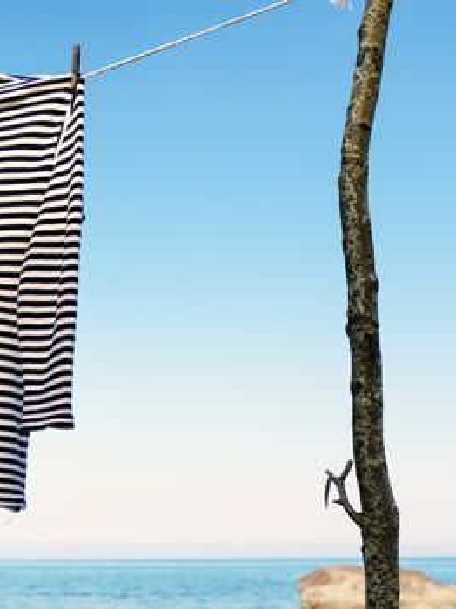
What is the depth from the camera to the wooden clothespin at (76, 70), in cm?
386.6
